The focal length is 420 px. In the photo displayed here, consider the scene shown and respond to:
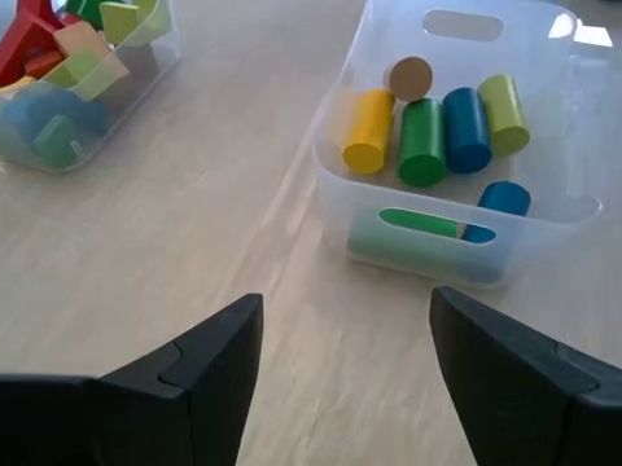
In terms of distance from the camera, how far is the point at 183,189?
0.30 m

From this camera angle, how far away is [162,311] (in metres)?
0.25

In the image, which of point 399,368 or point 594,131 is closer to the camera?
point 399,368

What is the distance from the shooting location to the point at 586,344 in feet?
0.79

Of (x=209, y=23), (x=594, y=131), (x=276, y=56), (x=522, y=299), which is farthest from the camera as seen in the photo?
(x=209, y=23)

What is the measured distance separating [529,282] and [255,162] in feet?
0.67

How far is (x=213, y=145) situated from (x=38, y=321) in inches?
6.76

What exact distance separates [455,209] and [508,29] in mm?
185

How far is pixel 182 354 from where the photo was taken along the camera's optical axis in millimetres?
68

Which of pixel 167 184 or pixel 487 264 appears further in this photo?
pixel 167 184

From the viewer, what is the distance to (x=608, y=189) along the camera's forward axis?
0.30 meters

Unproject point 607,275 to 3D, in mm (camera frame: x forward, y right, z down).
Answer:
(265, 183, 26)

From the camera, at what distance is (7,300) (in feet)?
0.82

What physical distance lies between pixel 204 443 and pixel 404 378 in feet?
0.61

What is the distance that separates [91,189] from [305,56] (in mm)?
225

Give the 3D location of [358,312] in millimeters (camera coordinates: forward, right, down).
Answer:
(250, 28, 47)

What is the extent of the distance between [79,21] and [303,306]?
0.29 m

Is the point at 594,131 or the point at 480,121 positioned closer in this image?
the point at 480,121

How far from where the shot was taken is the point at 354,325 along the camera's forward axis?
24.5 cm

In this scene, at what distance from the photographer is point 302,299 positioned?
25.4 cm

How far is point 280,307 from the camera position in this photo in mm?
251

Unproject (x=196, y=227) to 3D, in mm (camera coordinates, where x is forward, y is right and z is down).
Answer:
(283, -78, -4)

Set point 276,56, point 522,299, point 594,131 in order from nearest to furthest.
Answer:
point 522,299 → point 594,131 → point 276,56
